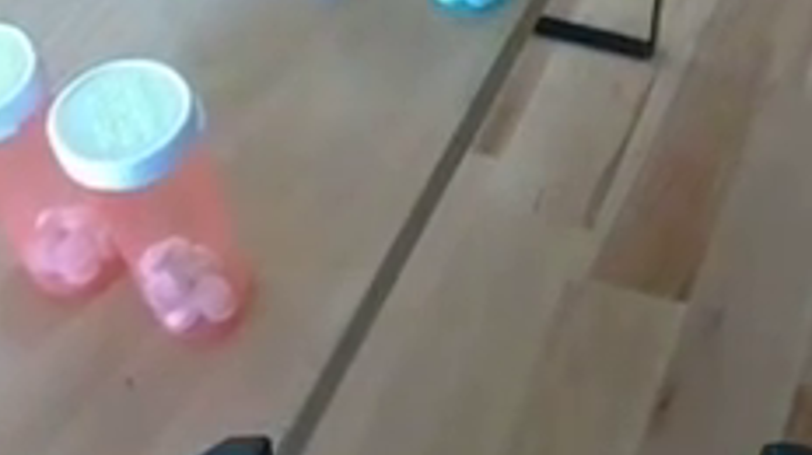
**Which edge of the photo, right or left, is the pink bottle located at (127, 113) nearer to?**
left

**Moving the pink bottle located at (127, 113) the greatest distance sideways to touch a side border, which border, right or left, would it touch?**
right

